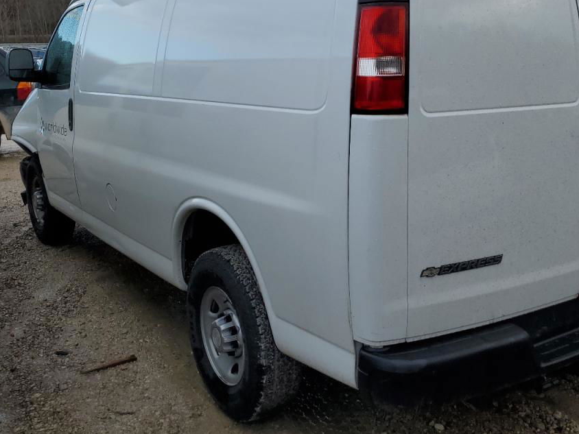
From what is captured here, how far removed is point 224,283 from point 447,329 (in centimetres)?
103

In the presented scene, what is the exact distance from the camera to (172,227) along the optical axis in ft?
10.6

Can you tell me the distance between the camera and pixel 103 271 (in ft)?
16.6

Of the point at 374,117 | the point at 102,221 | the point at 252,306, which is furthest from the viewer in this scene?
the point at 102,221

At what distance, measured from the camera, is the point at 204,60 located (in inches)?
111

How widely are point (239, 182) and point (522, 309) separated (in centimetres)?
120

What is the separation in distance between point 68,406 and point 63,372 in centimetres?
38

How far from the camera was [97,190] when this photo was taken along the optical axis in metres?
4.15

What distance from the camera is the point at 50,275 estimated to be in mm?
5039

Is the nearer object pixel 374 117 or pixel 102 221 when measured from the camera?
pixel 374 117

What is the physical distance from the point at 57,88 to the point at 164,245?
196 centimetres

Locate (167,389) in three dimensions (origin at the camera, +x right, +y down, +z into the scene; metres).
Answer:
(-0.61, 0.87, 3.32)

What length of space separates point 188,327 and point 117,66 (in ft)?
5.20

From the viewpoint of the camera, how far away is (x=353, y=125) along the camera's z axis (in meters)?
2.03

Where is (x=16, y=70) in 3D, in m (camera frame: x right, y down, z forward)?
(-1.97, -1.06, 4.67)

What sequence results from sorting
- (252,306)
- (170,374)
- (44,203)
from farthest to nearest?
(44,203)
(170,374)
(252,306)

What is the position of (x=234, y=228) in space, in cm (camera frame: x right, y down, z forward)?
(-23, 5, 270)

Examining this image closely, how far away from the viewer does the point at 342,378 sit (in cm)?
227

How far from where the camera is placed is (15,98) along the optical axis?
33.6 feet

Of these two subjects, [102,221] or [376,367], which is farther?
[102,221]

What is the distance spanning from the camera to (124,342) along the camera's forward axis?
3876 mm

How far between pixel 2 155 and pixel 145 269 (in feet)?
23.5

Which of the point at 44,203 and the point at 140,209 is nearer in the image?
the point at 140,209
